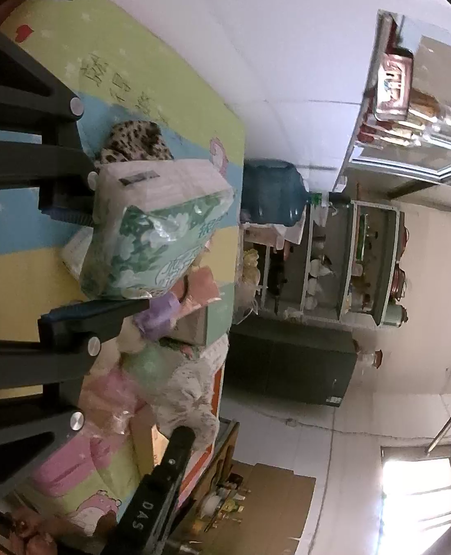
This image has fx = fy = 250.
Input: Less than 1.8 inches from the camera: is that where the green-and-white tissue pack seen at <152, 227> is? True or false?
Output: False
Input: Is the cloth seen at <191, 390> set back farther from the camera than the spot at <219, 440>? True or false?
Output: False
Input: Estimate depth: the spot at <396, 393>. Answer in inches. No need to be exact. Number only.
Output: 84
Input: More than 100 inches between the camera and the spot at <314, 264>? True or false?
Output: False
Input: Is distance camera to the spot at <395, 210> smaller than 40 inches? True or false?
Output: False
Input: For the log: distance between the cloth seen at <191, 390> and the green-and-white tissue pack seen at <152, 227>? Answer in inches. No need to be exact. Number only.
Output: 6
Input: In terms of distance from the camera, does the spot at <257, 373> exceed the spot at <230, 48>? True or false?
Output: True
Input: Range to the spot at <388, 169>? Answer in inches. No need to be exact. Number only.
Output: 38
